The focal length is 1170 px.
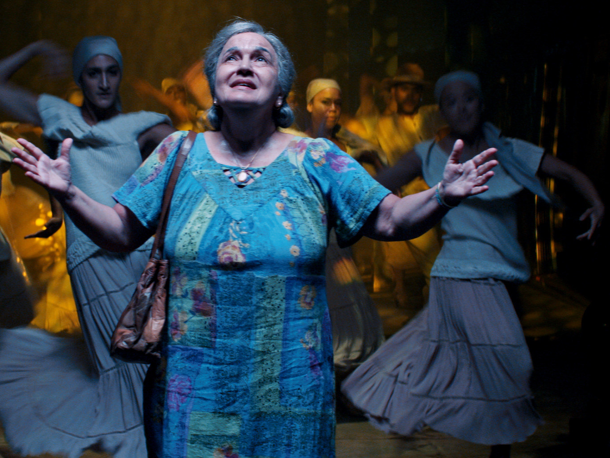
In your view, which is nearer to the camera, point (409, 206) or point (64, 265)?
point (409, 206)

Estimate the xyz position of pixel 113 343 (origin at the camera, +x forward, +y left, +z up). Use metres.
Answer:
(2.84, 0.47, -0.28)

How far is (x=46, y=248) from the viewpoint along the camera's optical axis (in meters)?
8.42

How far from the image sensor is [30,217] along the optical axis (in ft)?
26.3

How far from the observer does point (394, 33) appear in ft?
28.2

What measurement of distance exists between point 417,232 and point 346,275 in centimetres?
381

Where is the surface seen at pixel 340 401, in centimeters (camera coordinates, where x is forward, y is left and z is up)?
(673, -21, -99)

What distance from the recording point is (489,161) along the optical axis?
2.78 meters

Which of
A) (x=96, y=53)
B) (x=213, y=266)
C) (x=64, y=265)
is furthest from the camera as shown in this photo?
(x=64, y=265)

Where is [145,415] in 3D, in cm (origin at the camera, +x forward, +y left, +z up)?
(287, 39, -46)

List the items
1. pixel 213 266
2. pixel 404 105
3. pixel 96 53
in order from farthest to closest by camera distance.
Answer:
pixel 404 105, pixel 96 53, pixel 213 266

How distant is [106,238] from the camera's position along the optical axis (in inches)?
114

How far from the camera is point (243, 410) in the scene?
2743mm

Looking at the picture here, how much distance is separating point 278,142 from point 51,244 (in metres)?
5.81

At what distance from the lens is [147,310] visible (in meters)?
2.85

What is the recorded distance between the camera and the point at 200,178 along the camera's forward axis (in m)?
2.84

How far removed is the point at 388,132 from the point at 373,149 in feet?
1.60

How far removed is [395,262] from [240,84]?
5.83 metres

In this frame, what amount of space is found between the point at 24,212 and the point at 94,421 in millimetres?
3720

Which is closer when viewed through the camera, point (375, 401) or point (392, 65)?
point (375, 401)

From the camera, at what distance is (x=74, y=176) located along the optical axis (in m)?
4.85

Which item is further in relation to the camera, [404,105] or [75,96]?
[75,96]

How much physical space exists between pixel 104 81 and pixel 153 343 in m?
2.28
